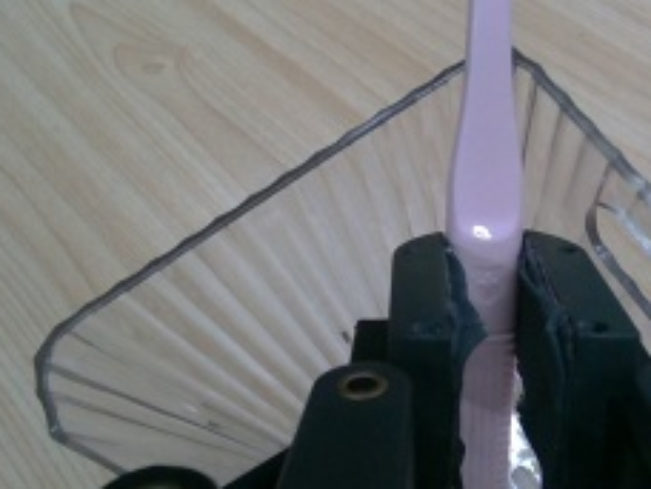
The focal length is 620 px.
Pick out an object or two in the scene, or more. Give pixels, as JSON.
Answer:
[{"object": "pink toothbrush", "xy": [486, 150]}, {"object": "clear ribbed plastic cup", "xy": [181, 336]}]

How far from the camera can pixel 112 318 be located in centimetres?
22.4

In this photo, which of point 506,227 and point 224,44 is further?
point 224,44

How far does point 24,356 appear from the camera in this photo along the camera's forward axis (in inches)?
8.94

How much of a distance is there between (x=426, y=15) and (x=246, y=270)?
0.130 metres

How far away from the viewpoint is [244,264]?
0.222m

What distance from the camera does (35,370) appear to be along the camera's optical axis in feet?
0.724

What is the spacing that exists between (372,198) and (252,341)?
64 mm

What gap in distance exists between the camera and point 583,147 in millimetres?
212

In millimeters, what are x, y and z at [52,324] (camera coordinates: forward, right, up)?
(230, -92, -28)

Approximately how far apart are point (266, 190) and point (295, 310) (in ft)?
0.160

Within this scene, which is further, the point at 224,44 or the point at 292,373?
the point at 224,44

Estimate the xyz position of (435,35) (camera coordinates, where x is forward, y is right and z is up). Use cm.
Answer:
(25.1, 4.5, 8.6)

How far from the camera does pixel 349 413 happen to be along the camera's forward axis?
0.224ft

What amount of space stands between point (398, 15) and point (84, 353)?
0.579 ft

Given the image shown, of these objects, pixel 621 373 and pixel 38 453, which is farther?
pixel 38 453

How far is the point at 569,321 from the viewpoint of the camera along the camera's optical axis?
7.6 cm

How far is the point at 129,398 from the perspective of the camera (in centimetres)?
21.0
